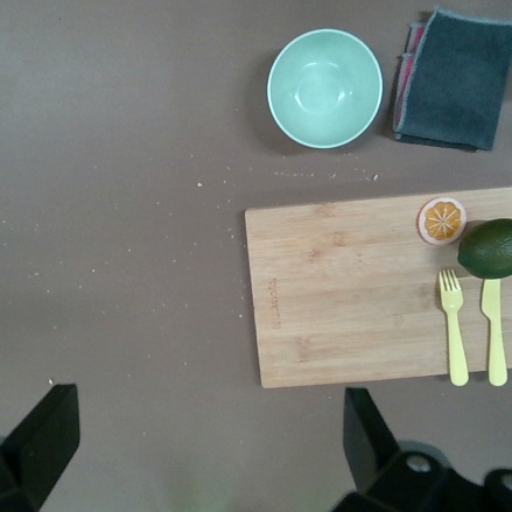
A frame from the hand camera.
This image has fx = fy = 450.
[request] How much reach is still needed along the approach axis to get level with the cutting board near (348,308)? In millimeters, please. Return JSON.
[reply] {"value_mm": 389}
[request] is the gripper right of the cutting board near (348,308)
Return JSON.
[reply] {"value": false}
